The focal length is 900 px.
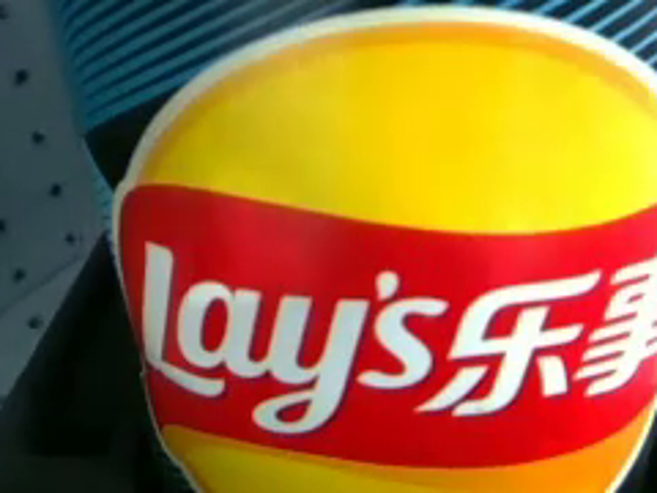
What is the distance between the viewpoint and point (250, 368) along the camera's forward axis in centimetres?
6.4

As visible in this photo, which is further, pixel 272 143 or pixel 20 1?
pixel 20 1

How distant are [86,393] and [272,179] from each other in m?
0.04

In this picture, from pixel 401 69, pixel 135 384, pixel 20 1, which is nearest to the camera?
pixel 401 69

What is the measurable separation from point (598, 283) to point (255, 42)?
0.03 metres

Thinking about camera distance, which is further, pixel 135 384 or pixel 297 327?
pixel 135 384

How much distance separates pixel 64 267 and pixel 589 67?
325mm

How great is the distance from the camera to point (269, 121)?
0.179 ft

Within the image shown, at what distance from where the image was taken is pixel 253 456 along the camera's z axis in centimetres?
6.8

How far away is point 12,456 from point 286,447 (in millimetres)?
26

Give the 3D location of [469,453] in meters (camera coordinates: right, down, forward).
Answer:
(0.010, 0.015, 0.065)

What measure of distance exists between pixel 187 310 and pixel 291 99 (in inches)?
0.75

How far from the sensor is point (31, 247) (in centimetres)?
34.0

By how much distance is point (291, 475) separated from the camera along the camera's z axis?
6.8cm

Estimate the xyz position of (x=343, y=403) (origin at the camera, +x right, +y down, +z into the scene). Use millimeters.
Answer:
(1, 11, 63)

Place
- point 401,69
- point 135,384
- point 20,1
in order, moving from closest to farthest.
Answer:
point 401,69
point 135,384
point 20,1

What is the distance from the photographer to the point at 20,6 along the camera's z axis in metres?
0.30

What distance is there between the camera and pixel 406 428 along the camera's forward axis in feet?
0.21

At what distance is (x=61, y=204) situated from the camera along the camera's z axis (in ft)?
1.12

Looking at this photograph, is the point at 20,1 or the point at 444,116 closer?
the point at 444,116

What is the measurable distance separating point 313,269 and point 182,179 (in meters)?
0.01

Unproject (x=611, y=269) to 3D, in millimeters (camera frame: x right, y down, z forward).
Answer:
(19, 2, 61)

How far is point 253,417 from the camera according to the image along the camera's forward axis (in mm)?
66
